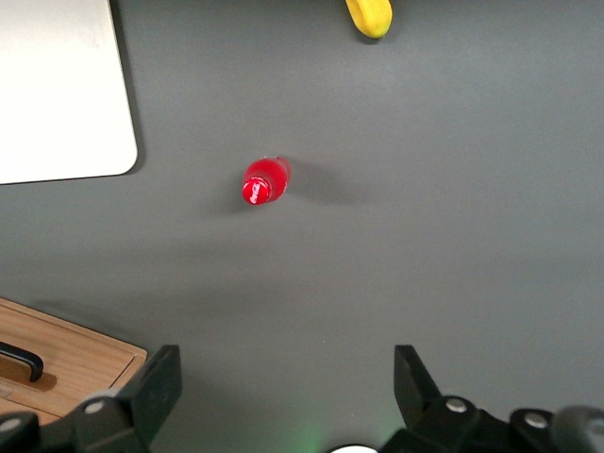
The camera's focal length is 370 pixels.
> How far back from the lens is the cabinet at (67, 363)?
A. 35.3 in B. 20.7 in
B.
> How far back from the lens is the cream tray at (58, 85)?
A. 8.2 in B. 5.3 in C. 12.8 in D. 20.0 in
D.
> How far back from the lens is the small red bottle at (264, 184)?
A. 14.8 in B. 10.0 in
A.
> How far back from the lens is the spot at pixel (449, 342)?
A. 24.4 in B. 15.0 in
A.
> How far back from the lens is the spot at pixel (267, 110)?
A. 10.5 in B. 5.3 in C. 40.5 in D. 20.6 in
D.
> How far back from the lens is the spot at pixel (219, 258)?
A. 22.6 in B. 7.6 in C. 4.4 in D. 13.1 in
A.
